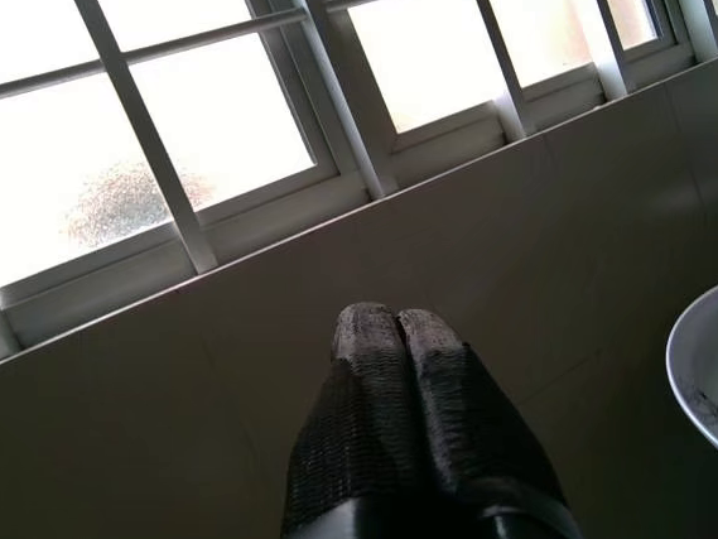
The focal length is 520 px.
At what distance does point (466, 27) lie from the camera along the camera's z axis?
57.9 centimetres

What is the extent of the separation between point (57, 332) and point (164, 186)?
0.492ft

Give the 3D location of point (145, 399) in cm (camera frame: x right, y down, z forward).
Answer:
(-15.6, 9.5, 37.4)

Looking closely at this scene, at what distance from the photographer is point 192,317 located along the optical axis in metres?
0.387

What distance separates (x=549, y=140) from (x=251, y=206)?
304 mm

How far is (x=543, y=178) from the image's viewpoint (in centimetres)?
51.2

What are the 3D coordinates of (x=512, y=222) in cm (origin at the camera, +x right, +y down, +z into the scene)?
(14.9, -4.5, 49.7)

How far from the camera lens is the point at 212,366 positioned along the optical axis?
0.392 m

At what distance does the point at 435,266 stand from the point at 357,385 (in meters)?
0.402

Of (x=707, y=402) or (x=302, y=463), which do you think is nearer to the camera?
(x=302, y=463)

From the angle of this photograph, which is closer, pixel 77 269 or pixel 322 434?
pixel 322 434

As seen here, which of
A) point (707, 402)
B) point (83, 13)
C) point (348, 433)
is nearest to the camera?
point (348, 433)

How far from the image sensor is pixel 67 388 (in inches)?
14.02

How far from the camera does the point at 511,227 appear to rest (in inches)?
19.54

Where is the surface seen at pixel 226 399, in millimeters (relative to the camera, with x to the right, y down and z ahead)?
(-103, 100, 395)

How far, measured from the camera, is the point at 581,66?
0.656 meters

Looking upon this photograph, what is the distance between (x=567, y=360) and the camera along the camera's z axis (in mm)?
519

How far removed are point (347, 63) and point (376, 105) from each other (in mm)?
56

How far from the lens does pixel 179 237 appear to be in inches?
18.12

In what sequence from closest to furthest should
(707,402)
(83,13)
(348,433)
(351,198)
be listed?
(348,433), (707,402), (83,13), (351,198)

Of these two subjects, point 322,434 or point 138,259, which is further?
point 138,259

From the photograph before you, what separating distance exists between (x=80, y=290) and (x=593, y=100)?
622 mm

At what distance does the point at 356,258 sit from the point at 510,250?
0.160 m
